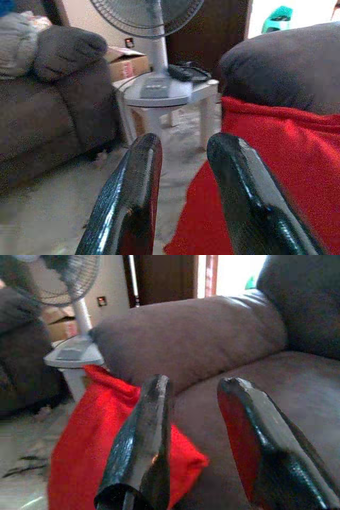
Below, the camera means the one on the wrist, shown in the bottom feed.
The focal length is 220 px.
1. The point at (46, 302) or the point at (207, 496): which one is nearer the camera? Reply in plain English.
Comparing how far the point at (46, 302) and the point at (207, 496) are from the camera, the nearer is the point at (207, 496).
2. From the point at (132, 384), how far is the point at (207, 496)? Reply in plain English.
Taking depth into account, the point at (132, 384) and the point at (207, 496) are 0.236 m apart.
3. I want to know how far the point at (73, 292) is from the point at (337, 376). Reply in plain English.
Measured in 3D, the distance from the point at (73, 292) to the point at (337, 376) is 0.744 m.
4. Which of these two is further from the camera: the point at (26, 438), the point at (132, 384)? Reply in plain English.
Of the point at (26, 438) and the point at (132, 384), the one with the larger depth is the point at (26, 438).
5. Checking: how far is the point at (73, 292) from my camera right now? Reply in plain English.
The camera is separated from the point at (73, 292) by 0.668 m.
